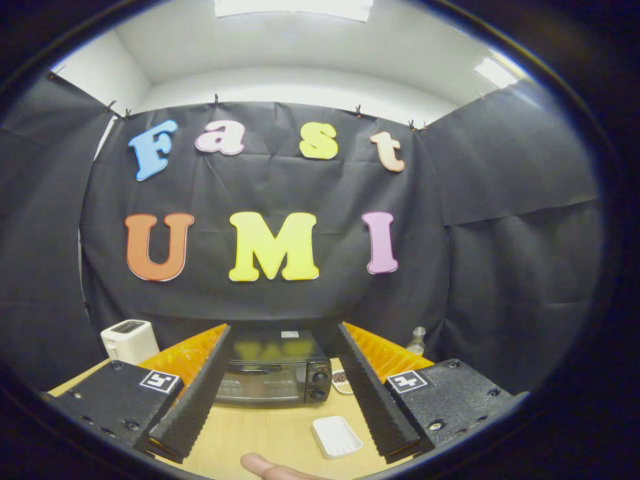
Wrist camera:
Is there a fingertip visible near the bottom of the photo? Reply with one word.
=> Yes
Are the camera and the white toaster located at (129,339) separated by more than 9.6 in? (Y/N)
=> Y.
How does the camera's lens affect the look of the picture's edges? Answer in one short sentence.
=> The wide fisheye lens curves the scene and leaves dark, rounded edges.
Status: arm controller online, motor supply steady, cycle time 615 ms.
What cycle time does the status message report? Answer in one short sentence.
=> The reported cycle time is 615 ms.
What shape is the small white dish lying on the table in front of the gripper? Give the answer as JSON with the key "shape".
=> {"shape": "rectangular"}
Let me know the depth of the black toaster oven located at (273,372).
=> 14.1 in.
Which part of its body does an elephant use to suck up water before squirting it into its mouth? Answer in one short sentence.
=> An elephant uses its trunk to suck up water.
